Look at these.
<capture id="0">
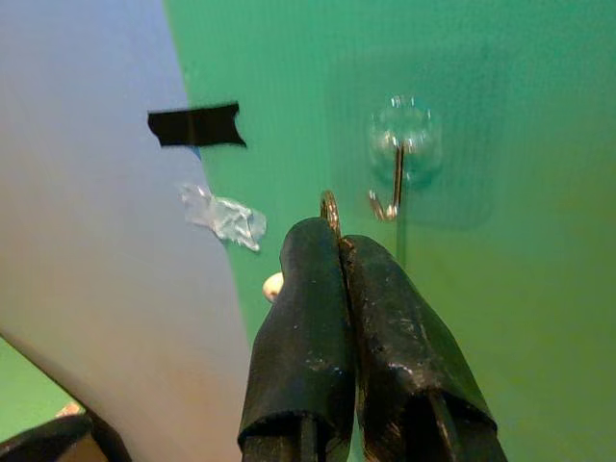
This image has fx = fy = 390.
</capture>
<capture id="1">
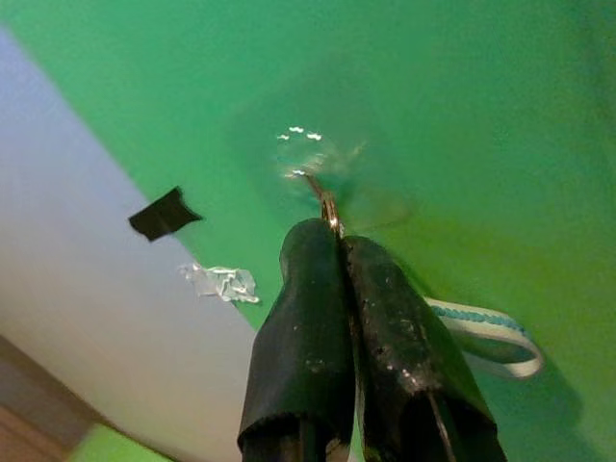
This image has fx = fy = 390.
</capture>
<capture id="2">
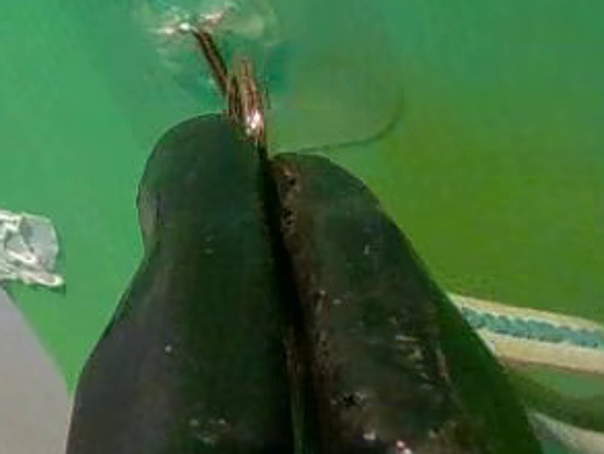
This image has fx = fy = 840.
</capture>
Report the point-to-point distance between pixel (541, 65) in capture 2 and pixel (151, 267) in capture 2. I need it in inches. About 3.1 inches.
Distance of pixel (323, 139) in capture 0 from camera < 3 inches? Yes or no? No.
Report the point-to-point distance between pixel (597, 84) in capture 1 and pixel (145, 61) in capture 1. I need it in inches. About 5.2 inches.
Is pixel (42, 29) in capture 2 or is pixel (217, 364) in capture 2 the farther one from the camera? Pixel (42, 29) in capture 2.
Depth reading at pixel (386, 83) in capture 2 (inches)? About 5.4 inches.
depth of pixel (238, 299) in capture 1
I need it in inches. About 8.6 inches.
